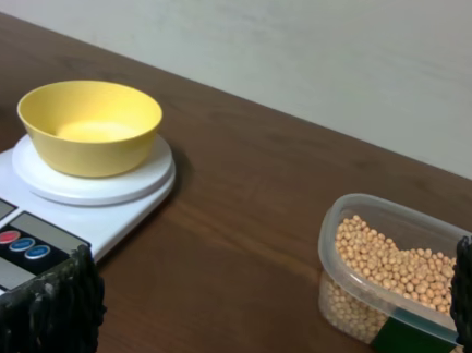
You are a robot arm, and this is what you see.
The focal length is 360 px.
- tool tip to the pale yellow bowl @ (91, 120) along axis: 266 millimetres
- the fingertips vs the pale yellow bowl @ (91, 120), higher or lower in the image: Lower
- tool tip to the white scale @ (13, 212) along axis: 163 millimetres
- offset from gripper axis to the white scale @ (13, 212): 206 millimetres left, 86 millimetres down
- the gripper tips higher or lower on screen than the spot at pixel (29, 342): Higher
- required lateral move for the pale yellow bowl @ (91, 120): Left
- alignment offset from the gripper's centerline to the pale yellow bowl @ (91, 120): 183 millimetres left, 43 millimetres down
